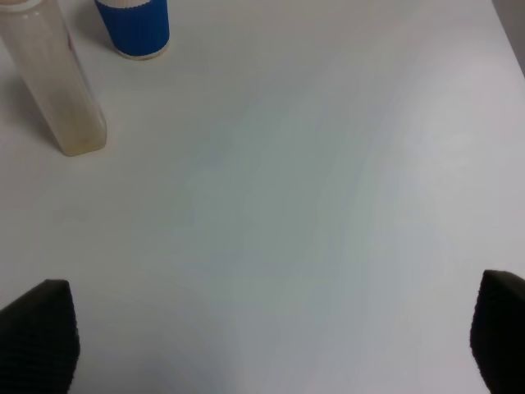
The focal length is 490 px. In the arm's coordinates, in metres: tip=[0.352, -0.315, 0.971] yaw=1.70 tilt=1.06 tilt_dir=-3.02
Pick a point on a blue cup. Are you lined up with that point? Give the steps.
Blue cup: at (132, 24)
Where the gripper would land, going straight down: below the image
Error right in the image ≈ -0.117 m
Error up in the image ≈ 0.361 m
Image right, in the arm's axes = (cos(yaw), sin(yaw)) = (cos(1.70), sin(1.70)) = (-0.129, 0.992)
Image up, in the arm's axes = (-sin(yaw), cos(yaw)) = (-0.992, -0.129)
Move = error right × image right + error up × image up = -0.117 × (-0.129, 0.992) + 0.361 × (-0.992, -0.129) = (-0.343, -0.163) m
New position = tip + move = (0.352, -0.315) + (-0.343, -0.163) = (0.009, -0.478) m
Length of the move = √((-0.343)² + (-0.163)²) = 0.380 m
Lined up (within 0.02 m)? 0.380 ≥ 0.02, so no
